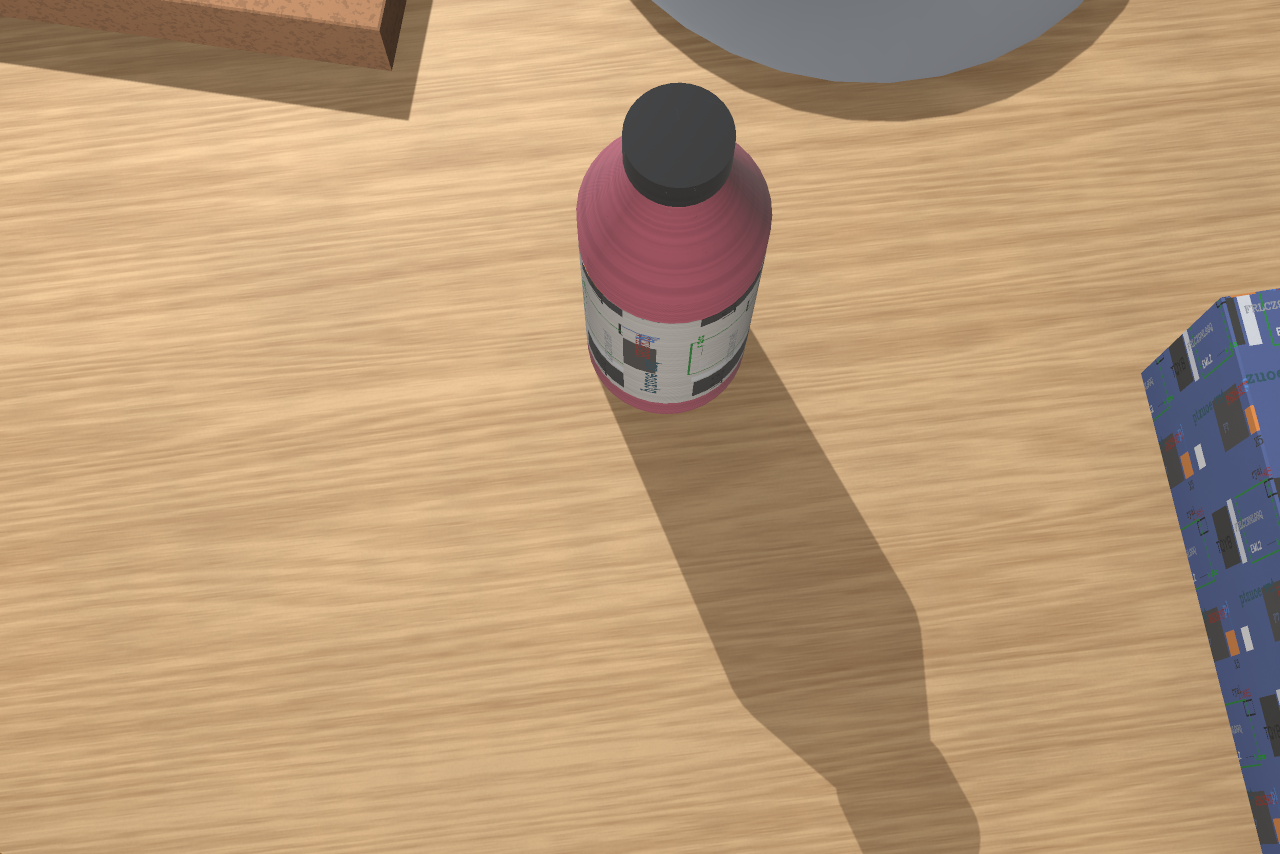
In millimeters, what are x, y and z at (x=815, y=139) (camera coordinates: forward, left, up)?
(620, -66, 109)

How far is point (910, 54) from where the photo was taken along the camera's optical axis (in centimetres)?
61.4

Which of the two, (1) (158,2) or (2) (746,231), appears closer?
(2) (746,231)

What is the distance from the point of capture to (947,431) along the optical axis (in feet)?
1.939

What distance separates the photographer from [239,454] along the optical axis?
0.588 m

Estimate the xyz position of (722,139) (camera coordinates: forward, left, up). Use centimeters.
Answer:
(43.0, -2.2, 7.5)

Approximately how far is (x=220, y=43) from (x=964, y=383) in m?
0.308

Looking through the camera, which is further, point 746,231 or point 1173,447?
point 1173,447

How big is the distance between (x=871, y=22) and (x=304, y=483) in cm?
27.2

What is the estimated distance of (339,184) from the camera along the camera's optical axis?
0.614m

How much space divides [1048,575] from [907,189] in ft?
0.500

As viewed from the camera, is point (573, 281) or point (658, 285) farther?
point (573, 281)

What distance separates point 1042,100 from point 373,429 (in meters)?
0.281

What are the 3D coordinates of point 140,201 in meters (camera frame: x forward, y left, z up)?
(0.612, 0.186, 0.084)

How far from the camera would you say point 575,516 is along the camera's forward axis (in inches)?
22.94

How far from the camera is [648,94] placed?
17.05 inches

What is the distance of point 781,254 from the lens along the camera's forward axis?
0.608 m

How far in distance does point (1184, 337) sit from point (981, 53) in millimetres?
138

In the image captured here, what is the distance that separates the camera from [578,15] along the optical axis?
24.89 inches

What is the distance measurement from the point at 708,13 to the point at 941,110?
96 mm

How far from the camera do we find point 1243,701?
549 millimetres
